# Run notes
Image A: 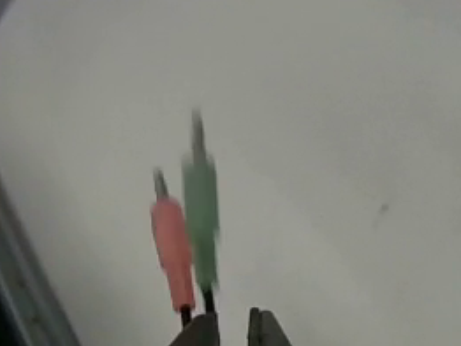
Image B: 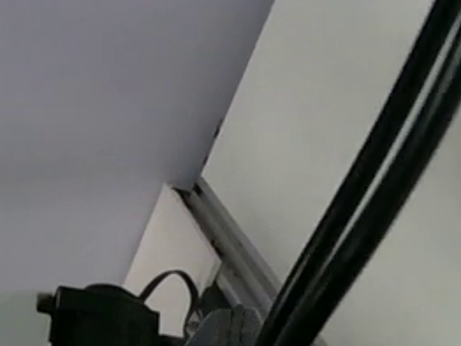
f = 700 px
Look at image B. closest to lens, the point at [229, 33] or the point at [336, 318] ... The point at [336, 318]
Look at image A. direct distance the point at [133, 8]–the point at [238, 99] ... 14.2 centimetres
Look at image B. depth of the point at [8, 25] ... 63.0 centimetres
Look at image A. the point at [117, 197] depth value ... 44.1 centimetres
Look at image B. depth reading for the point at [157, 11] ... 66.2 centimetres
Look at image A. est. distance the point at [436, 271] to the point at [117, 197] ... 22.6 centimetres
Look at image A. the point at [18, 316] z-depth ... 46.2 centimetres
